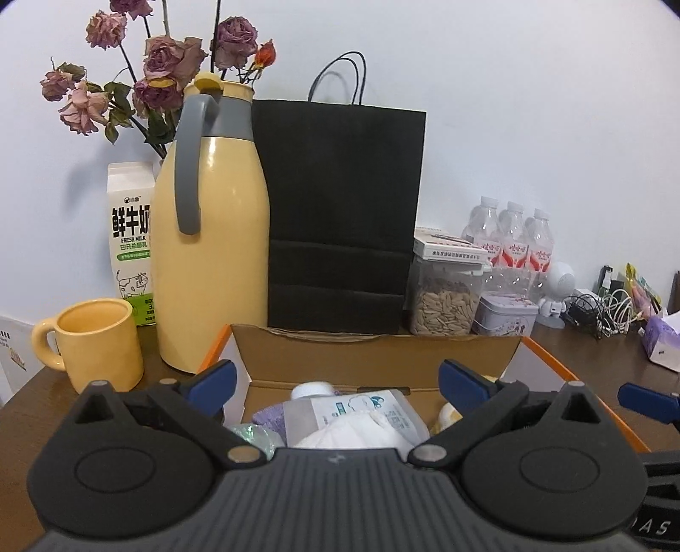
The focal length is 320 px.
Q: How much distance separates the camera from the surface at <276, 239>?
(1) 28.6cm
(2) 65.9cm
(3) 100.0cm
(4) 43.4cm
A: 4
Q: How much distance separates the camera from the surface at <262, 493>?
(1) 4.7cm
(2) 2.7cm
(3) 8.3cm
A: 1
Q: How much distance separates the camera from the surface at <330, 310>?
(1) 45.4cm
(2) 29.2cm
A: 1
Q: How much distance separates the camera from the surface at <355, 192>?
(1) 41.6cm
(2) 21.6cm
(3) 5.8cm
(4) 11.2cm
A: 1
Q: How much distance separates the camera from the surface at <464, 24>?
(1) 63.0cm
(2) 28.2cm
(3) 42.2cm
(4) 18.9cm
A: 3
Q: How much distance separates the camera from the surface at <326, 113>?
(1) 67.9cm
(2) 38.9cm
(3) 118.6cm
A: 2
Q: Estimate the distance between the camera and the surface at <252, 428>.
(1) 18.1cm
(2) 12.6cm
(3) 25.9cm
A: 1
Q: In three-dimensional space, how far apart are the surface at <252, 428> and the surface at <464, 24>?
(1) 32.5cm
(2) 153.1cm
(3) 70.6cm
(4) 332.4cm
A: 3
